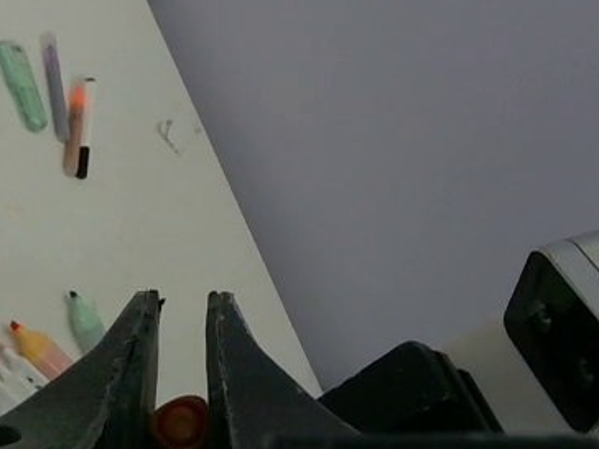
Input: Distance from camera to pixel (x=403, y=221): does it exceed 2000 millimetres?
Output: No.
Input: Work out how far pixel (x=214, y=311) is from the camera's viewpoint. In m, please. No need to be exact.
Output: Approx. 0.13 metres.
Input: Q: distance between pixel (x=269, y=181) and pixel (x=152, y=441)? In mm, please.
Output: Approx. 726 millimetres.
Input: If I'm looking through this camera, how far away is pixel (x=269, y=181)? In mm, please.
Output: Approx. 836 millimetres.
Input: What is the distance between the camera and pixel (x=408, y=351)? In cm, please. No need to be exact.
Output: Approx. 20 centimetres.
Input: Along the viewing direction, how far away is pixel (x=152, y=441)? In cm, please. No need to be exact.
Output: Approx. 12 centimetres.
